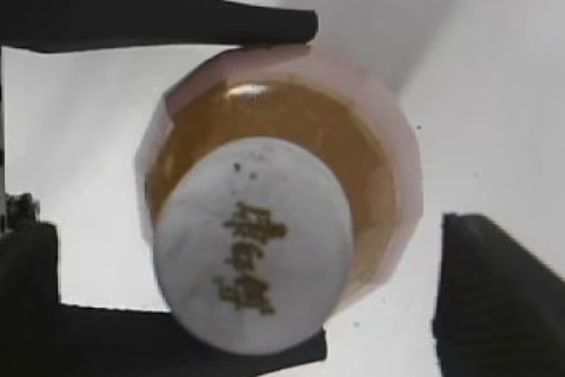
So how far away from us is the cap located at <255, 250> in this picture?
A: 13 inches B: 5 inches C: 3 inches D: 8 inches
B
